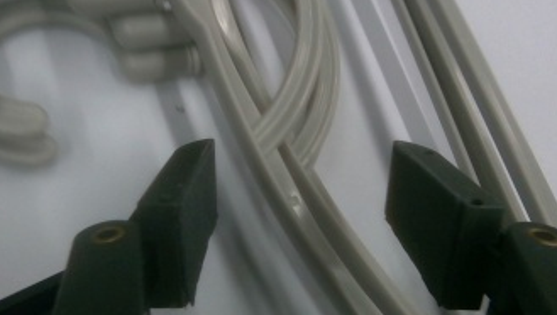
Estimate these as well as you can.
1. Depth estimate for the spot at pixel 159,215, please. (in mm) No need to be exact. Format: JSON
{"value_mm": 67}
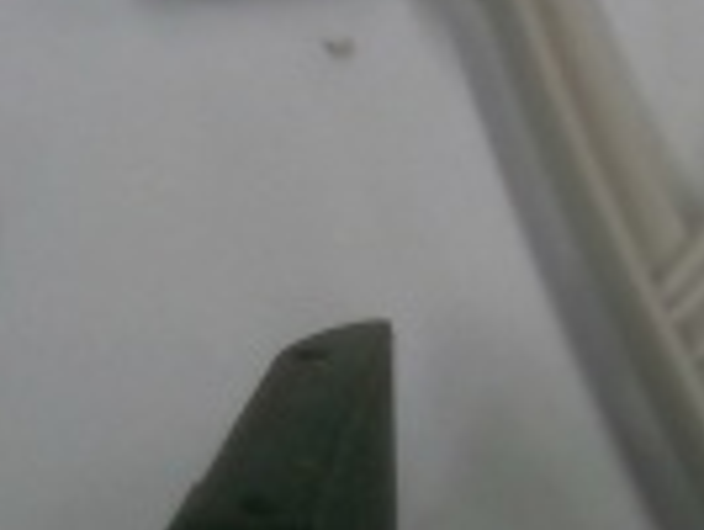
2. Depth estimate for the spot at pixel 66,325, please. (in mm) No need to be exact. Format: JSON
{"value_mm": 128}
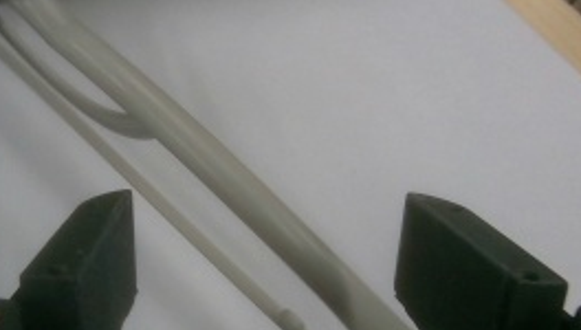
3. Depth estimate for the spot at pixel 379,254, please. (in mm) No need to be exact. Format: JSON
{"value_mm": 266}
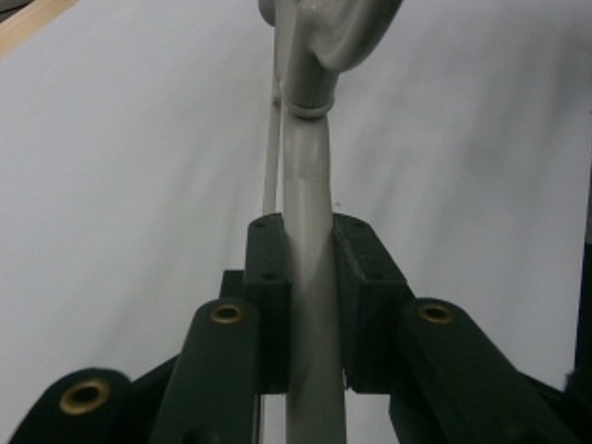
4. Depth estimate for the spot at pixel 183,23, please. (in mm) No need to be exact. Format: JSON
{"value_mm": 395}
